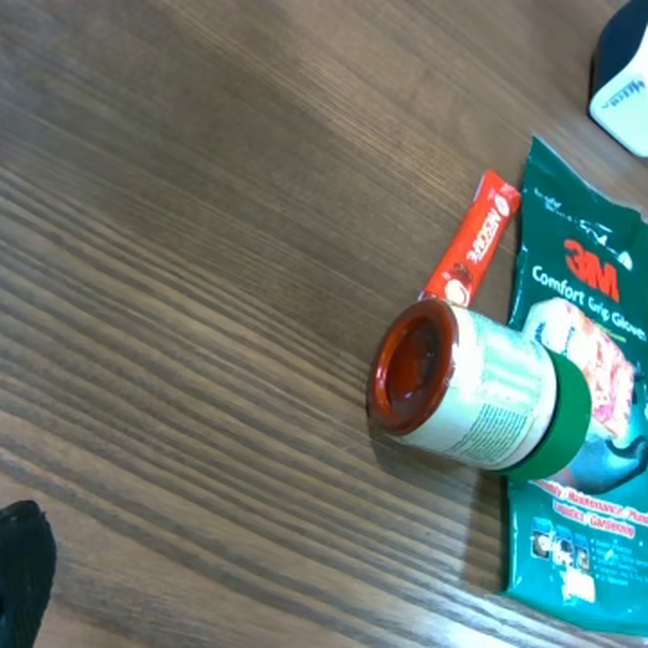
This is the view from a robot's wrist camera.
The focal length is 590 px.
* **jaw tips to the orange-and-white packet near x=456, y=279 forward along the gripper's axis:** 232mm.
* **distance camera to the teal packet near x=584, y=512:** 320mm.
* **the teal packet near x=584, y=512 horizontal side vs hand:** Right.
* **lateral correction for the orange-and-white packet near x=456, y=279:** Right by 55mm.
